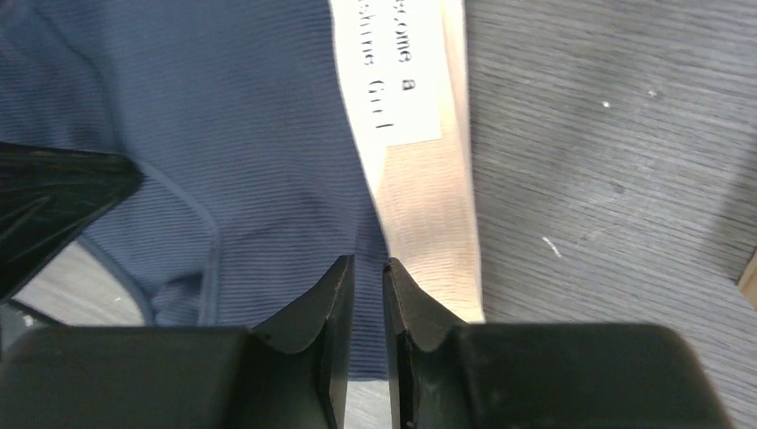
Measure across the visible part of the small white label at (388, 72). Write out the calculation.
Actual size ≈ 3.6 cm
Endpoints: (339, 78), (446, 67)
Apparent size = √((446 - 339)² + (78 - 67)²) = 108 px
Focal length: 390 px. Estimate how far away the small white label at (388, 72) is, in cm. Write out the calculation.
Depth = focal length × actual size / apparent size = 390 × 3.6 / 108 = 13.0 cm
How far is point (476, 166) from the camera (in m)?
0.14
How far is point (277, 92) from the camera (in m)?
0.15
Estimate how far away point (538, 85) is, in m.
0.12
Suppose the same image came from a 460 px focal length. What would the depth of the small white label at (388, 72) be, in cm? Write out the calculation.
Depth = focal length × actual size / apparent size = 460 × 3.6 / 108 = 15.3 cm
